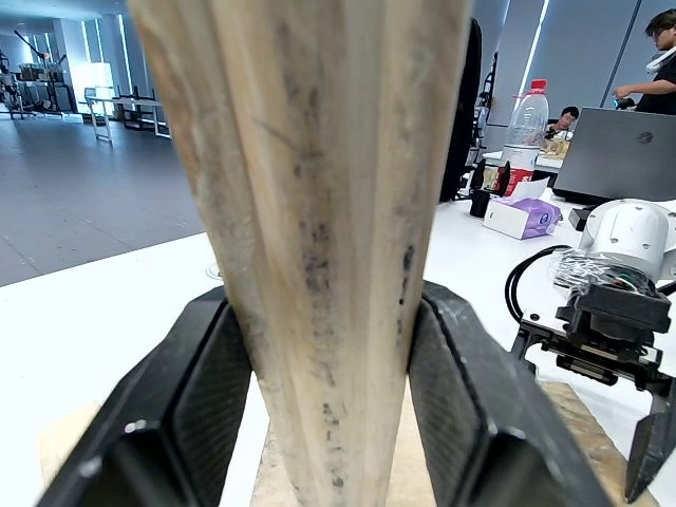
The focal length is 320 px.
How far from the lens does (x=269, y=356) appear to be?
7.8 cm

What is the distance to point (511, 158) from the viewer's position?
755mm

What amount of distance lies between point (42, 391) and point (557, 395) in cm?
39.4

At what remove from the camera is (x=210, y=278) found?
1.226ft

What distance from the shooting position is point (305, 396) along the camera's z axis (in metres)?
0.082

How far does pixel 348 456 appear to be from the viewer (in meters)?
0.094

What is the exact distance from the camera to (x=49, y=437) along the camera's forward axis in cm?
17.6

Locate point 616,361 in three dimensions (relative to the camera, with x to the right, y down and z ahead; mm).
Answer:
(186, 61, 214)

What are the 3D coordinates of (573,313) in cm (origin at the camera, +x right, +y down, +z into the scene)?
(16.8, 3.1, 22.9)

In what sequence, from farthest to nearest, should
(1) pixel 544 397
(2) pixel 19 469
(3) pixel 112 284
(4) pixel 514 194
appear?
(4) pixel 514 194 > (3) pixel 112 284 > (2) pixel 19 469 > (1) pixel 544 397

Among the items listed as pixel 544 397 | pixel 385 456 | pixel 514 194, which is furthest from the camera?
pixel 514 194

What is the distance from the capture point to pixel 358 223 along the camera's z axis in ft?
0.191

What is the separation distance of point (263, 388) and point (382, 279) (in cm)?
4.7

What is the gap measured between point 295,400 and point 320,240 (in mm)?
48

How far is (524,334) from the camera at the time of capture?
0.259 metres

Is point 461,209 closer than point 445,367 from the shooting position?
No

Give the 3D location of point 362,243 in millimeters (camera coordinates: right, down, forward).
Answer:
(5, -5, 60)

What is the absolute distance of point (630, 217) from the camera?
0.807 feet

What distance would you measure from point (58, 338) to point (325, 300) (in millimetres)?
307

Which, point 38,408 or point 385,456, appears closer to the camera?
point 385,456

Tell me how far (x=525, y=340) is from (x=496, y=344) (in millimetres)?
235

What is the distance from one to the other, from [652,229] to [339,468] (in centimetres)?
28.4
